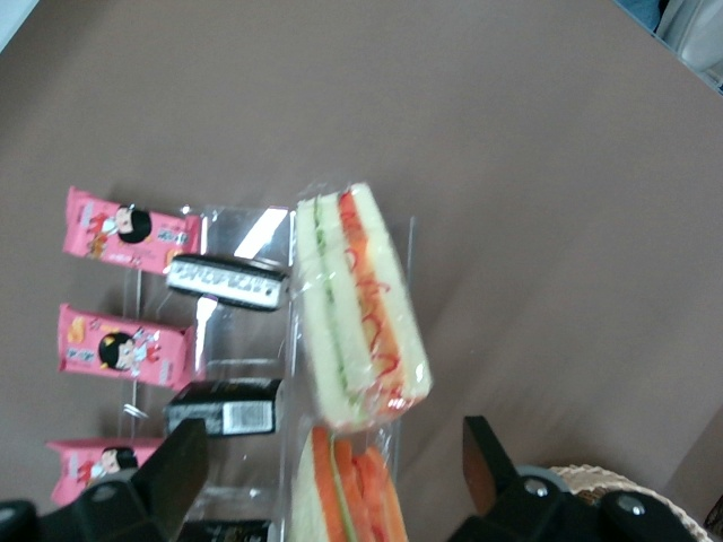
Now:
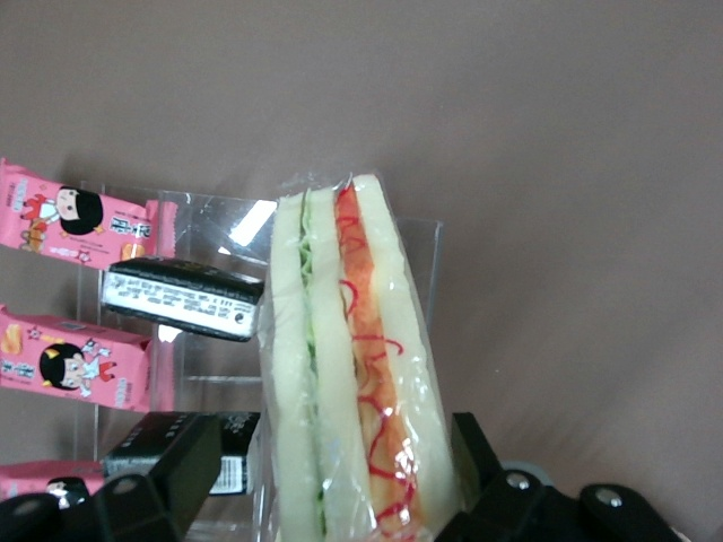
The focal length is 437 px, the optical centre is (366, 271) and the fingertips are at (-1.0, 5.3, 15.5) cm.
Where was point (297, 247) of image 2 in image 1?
[314, 232]
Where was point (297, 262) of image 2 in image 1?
[315, 241]
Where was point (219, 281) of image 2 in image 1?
[253, 266]
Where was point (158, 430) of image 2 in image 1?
[204, 388]
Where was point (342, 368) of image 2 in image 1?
[350, 301]
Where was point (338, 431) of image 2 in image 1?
[350, 335]
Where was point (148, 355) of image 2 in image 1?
[186, 340]
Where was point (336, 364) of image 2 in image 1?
[346, 299]
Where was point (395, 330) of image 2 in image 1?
[384, 277]
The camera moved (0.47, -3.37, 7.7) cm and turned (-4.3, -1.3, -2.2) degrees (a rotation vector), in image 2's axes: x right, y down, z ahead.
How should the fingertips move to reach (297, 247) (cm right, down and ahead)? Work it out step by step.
In image 1: (314, 232)
Lens distortion: small
Without the rotation = (314, 232) rotated by (4.3, 1.3, 2.2) degrees = (326, 197)
Disparity in y = 197 - 247 = -50 px
Pixels from centre = 197 - 271 = -74 px
Depth = (focal length * move down - pixels from centre * move ahead) / disparity = (437 * (-3.37) - (-74) * 7.7) / (-50) = (-1472.69 - (-569.8)) / (-50) = -902.89 / (-50) = 18.1 cm
Right of the camera = (x - centre x) * depth / focal length = (297 - 366) * 18.1 / 437 = -2.9 cm
Down from the camera = (y - centre y) * depth / focal length = (247 - 271) * 18.1 / 437 = -1.0 cm
Offset = (right, down, depth) - fingertips = (-2.9, -1.0, 18.1) - (-1.0, 5.3, 15.5) = (-1.9, -6.3, 2.6) cm
Between the fingers? no
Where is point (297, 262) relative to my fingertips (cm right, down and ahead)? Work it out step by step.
In image 1: (315, 241)
Lens distortion: small
Without the rotation = (315, 241) rotated by (4.3, 1.3, 2.2) degrees = (326, 206)
Disparity in y = 206 - 262 = -56 px
Pixels from centre = 206 - 271 = -65 px
Depth = (focal length * move down - pixels from centre * move ahead) / disparity = (437 * (-3.37) - (-65) * 7.7) / (-56) = (-1472.69 - (-500.5)) / (-56) = -972.19 / (-56) = 17.4 cm
Right of the camera = (x - centre x) * depth / focal length = (297 - 366) * 17.4 / 437 = -2.7 cm
Down from the camera = (y - centre y) * depth / focal length = (262 - 271) * 17.4 / 437 = -0.4 cm
Offset = (right, down, depth) - fingertips = (-2.7, -0.4, 17.4) - (-1.0, 5.3, 15.5) = (-1.7, -5.7, 1.9) cm
Between the fingers? no
